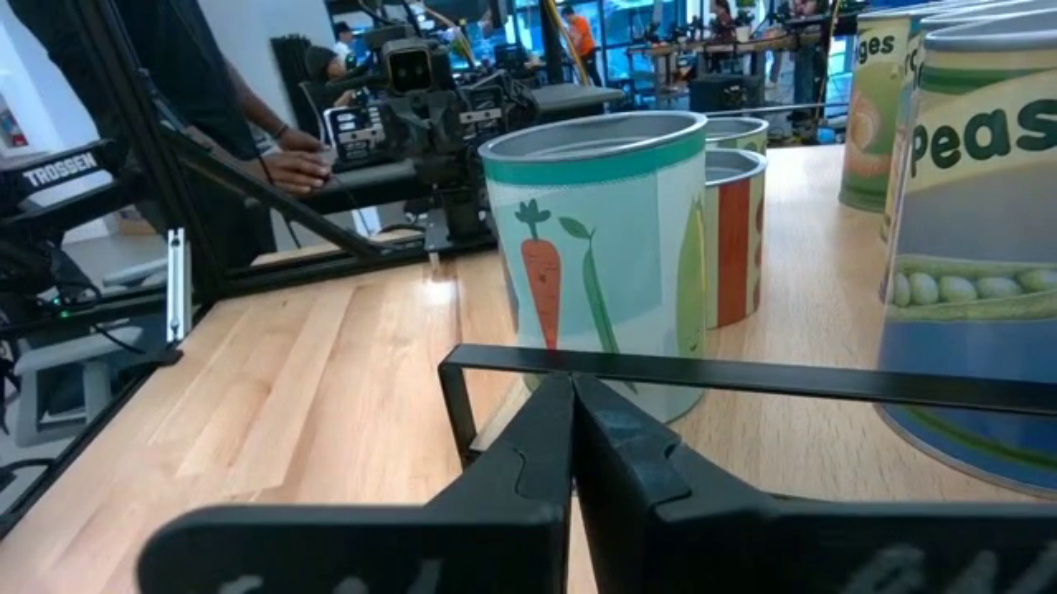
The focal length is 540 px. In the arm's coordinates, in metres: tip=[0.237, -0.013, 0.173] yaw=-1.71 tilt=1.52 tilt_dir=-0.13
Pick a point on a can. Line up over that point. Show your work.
Can: pixel (592, 179)
Going straight down, the gripper lands: below the image
Offset right in the image ≈ 0.010 m
Offset up in the image ≈ 0.041 m
Image right, in the arm's axes = (cos(yaw), sin(yaw)) = (cos(-1.71), sin(-1.71)) = (-0.139, -0.990)
Image up, in the arm's axes = (-sin(yaw), cos(yaw)) = (0.990, -0.139)
Move = offset right * image right + offset up * image up = 0.010 * (-0.139, -0.990) + 0.041 * (0.990, -0.139) = (0.039, -0.016) m
New position = tip + move = (0.237, -0.013) + (0.039, -0.016) = (0.276, -0.029) m
Distance to move = sqrt(0.039^2 + (-0.016)^2) = 0.042 m
Already lined up (within 0.02 m)? 0.042 >= 0.02, so no
